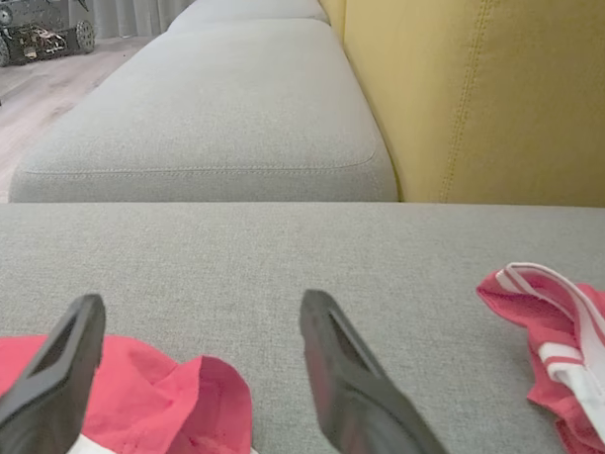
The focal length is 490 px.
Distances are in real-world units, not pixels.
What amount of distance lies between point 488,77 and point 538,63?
0.04 meters

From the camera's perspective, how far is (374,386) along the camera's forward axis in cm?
8.4

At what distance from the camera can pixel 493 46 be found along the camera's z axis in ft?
1.80

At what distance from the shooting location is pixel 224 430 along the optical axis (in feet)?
0.71

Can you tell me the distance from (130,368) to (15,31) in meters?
3.47

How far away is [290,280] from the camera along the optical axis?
0.35m

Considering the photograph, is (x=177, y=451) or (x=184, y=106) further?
(x=184, y=106)

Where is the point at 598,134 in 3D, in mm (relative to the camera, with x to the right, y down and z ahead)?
(300, -94, 581)

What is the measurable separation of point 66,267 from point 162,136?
37.4cm

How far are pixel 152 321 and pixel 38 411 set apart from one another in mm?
244

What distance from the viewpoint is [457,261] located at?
386mm

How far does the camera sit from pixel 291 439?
23.9cm

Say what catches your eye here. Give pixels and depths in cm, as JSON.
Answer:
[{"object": "yellow upholstered backrest", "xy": [551, 42], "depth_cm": 53.7}]

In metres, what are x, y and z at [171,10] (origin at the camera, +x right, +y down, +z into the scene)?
(-0.954, -1.585, 3.565)

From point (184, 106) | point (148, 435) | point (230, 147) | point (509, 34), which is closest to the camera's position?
point (148, 435)

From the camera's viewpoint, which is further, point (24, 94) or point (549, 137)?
point (24, 94)

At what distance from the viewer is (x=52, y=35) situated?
9.832ft

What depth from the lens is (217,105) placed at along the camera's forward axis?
767 mm
